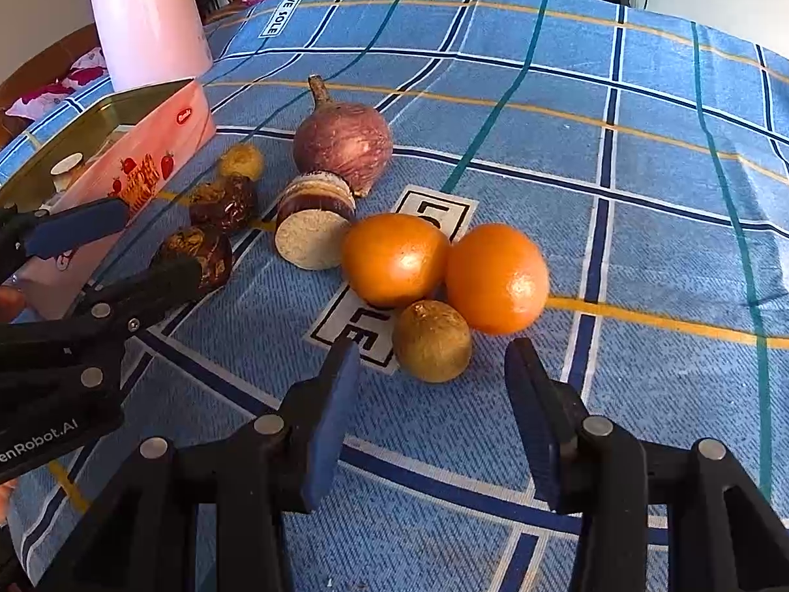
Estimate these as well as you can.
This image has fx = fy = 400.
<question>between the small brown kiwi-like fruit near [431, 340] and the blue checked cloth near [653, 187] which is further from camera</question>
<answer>The blue checked cloth.</answer>
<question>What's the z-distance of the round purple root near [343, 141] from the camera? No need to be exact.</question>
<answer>Approx. 7 in.</answer>
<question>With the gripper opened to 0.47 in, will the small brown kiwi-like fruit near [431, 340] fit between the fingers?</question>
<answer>No.</answer>
